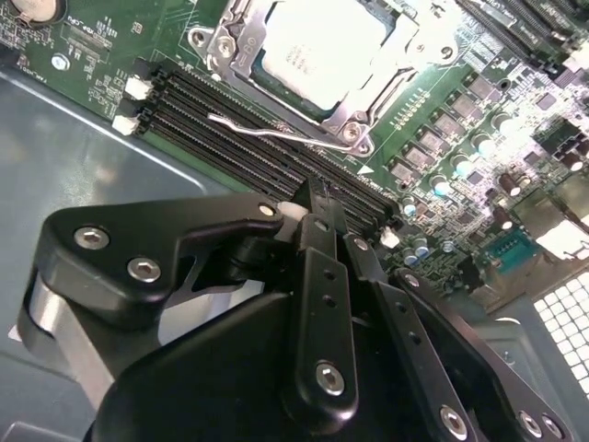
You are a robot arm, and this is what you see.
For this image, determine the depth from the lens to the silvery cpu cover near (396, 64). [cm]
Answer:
15.7
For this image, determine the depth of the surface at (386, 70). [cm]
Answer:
15.8
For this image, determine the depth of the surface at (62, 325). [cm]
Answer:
6.9
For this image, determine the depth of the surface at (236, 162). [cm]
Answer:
19.7
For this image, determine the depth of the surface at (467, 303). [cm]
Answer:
22.5
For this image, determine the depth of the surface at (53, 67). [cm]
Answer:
17.4
